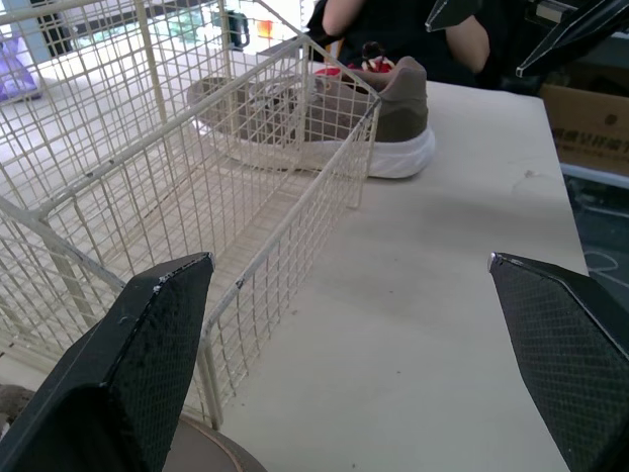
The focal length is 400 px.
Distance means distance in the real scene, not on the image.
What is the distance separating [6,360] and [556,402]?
288 millimetres

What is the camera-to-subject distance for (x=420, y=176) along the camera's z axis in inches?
16.38

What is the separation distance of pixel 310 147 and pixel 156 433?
33.9cm

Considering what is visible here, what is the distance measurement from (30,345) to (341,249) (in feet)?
0.72

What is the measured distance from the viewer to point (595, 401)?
6.4 centimetres

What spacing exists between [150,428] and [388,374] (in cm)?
20.0

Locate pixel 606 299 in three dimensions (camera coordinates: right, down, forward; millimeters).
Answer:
(51, 11, 68)

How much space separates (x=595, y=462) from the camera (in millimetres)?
63

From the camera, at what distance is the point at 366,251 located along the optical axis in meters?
0.33

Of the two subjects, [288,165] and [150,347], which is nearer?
[150,347]

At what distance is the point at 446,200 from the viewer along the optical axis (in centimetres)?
38.6

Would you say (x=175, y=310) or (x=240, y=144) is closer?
(x=175, y=310)

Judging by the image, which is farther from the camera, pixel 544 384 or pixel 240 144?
pixel 240 144

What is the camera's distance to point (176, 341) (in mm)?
76

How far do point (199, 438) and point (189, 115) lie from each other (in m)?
0.15

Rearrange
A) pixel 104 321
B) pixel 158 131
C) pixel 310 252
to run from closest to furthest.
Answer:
1. pixel 104 321
2. pixel 158 131
3. pixel 310 252

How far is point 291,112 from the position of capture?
0.37m

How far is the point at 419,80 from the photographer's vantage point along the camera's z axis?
367mm

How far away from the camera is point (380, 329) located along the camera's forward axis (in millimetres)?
268

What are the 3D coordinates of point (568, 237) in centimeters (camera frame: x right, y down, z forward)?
(23.2, 0.1, 35.8)

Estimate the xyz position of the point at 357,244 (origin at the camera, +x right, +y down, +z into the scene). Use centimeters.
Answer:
(3.6, 0.6, 33.2)

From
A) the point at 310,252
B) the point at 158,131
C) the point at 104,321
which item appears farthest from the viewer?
the point at 310,252

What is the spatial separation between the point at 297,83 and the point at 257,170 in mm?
90
